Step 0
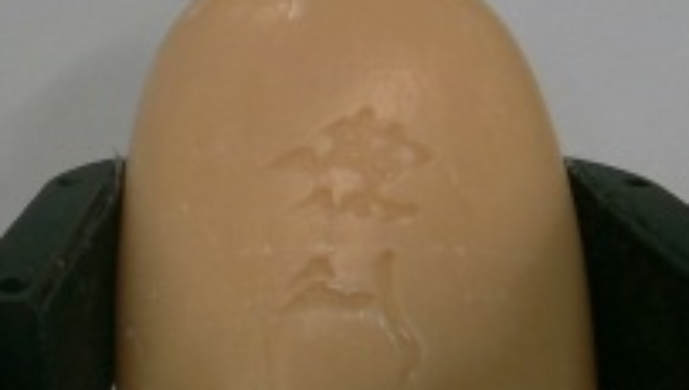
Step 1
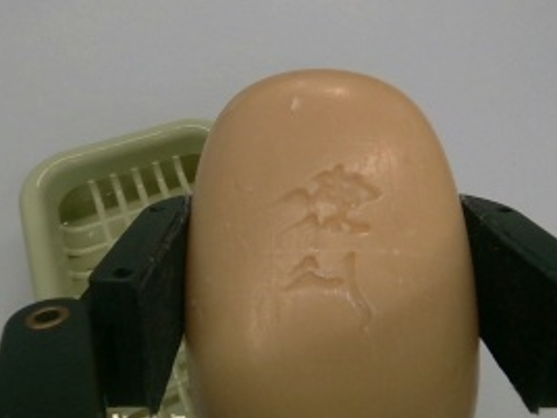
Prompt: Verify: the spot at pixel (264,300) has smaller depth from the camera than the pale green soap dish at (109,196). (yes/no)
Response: Yes

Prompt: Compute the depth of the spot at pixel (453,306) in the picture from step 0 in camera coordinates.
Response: 76 millimetres

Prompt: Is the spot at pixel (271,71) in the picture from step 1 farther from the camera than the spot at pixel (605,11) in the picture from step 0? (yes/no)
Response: Yes

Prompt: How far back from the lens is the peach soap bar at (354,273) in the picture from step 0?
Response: 75 millimetres

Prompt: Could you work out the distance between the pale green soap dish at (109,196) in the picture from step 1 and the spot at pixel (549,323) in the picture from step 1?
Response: 160 millimetres

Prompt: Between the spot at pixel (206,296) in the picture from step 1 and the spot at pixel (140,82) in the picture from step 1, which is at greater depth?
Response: The spot at pixel (140,82) in the picture from step 1

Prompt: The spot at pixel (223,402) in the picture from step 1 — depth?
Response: 74 millimetres

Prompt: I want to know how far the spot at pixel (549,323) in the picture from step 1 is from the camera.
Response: 68 millimetres

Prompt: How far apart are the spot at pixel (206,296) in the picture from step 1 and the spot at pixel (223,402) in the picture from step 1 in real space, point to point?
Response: 17 millimetres

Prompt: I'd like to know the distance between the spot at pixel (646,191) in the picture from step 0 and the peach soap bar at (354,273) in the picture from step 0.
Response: 39 millimetres

